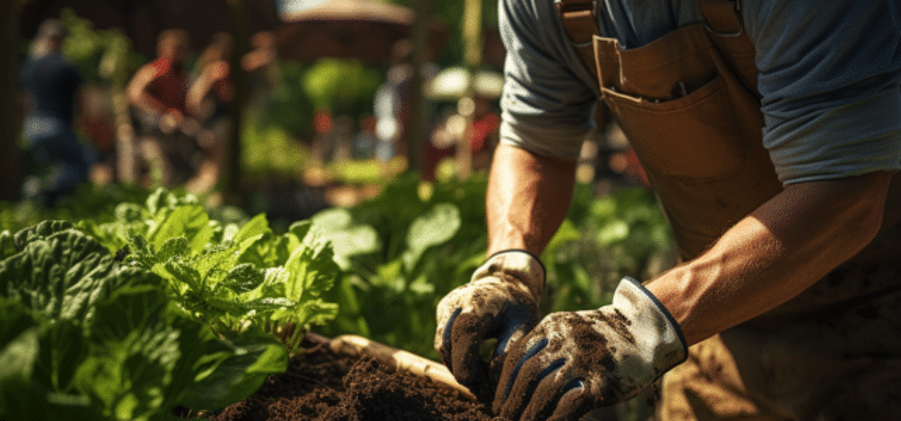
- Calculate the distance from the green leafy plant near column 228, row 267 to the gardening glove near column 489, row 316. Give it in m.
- approx. 0.306 meters
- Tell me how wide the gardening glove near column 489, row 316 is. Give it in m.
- approx. 0.102 meters
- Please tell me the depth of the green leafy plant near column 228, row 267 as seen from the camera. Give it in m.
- approx. 1.072 meters
